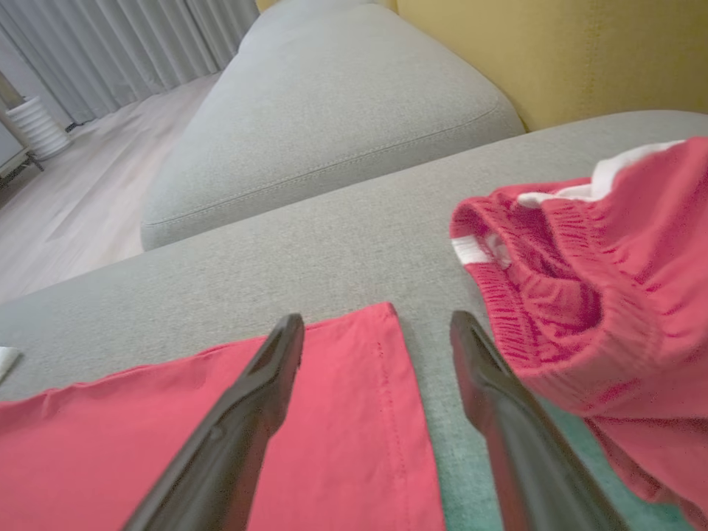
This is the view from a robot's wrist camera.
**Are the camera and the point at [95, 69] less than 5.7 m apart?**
yes

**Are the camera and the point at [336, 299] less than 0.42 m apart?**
yes

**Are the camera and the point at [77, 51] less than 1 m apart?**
no

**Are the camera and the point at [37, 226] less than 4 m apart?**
yes

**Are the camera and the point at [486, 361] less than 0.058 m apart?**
no

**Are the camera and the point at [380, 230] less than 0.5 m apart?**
yes

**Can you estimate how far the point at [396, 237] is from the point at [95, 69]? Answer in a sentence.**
I get 3.99 m.

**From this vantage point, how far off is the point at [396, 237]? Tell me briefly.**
Around 0.24 m.

